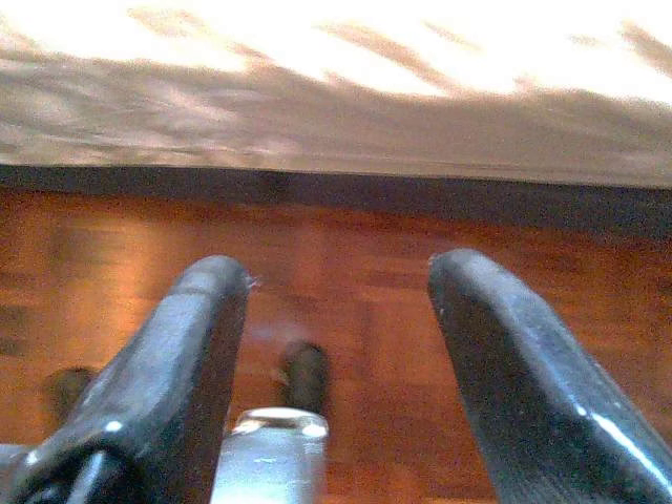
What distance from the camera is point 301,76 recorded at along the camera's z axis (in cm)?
33.1

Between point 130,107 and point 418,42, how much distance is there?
258mm

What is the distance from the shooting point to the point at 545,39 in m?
0.30

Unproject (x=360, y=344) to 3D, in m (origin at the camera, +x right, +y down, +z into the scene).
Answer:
(0.048, 0.161, 0.683)

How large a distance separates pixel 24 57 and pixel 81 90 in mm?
43

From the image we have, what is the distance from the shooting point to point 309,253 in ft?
2.29

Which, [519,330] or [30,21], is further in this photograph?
[30,21]

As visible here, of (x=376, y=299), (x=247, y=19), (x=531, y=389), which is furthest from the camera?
(x=376, y=299)

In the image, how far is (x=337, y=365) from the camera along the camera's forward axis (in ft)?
2.23

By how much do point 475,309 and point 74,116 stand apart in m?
0.43

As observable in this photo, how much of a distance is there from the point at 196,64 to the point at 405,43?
161 millimetres

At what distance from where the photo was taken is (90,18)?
0.983 ft

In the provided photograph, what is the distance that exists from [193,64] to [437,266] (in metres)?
0.30

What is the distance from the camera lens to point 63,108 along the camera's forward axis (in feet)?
1.26

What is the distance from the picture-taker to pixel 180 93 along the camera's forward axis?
1.181ft

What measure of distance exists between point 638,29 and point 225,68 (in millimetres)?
301

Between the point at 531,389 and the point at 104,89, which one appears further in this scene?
the point at 104,89

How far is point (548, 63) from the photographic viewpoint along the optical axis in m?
0.30

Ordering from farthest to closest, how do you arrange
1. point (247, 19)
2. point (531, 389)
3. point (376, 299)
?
point (376, 299)
point (247, 19)
point (531, 389)

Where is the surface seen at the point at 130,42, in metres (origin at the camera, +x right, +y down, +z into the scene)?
(-0.149, -0.151, 0.313)

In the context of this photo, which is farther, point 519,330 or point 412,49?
point 412,49

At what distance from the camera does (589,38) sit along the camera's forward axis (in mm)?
297

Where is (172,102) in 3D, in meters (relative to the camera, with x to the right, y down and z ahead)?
(-0.140, -0.127, 0.372)
